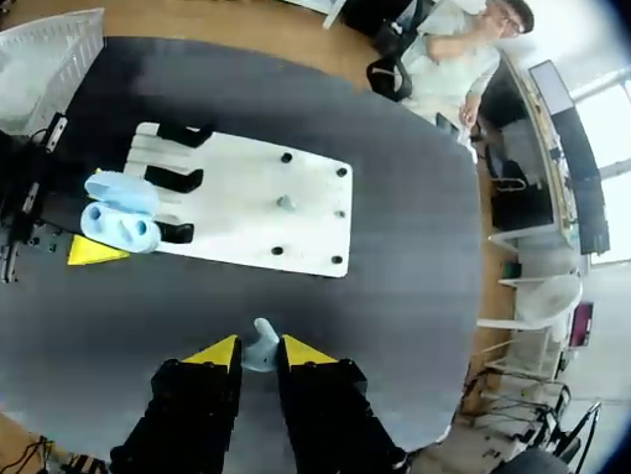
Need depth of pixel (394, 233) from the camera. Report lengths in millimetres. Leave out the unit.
393
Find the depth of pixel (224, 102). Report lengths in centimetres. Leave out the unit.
31.2
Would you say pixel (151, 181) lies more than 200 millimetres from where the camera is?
Yes
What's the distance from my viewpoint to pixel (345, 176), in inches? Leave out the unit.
14.3
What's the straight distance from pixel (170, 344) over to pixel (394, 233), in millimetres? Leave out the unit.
345
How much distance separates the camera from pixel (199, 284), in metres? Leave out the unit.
0.271
